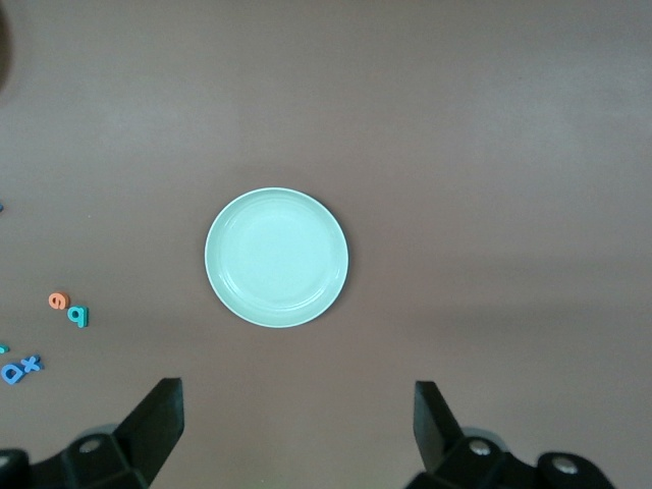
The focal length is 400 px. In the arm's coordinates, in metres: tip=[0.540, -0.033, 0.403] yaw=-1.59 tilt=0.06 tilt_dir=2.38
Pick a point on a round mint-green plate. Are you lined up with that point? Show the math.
Round mint-green plate: pixel (277, 254)
Where the gripper would land: (328, 245)
Error right in the image ≈ -0.073 m
Error up in the image ≈ -0.013 m
Image right, in the arm's axes = (cos(yaw), sin(yaw)) = (cos(-1.59), sin(-1.59)) = (-0.019, -1.000)
Image up, in the arm's axes = (-sin(yaw), cos(yaw)) = (1.000, -0.019)
Move = error right * image right + error up * image up = -0.073 * (-0.019, -1.000) + (-0.013) * (1.000, -0.019) = (-0.012, 0.073) m
New position = tip + move = (0.540, -0.033) + (-0.012, 0.073) = (0.528, 0.040) m
Distance to move = sqrt((-0.012)^2 + 0.073^2) = 0.074 m
Lined up (within 0.02 m)? 0.074 >= 0.02, so no
